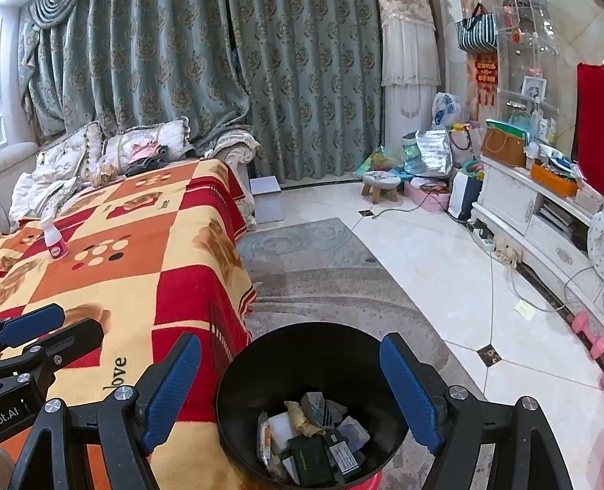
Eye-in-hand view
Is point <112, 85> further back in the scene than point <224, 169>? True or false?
True.

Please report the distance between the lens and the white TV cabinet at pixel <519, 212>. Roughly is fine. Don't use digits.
One hundred nine centimetres.

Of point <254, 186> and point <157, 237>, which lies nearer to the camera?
Point <157, 237>.

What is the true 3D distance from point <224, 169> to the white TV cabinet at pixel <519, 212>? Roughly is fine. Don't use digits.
One hundred forty-four centimetres.

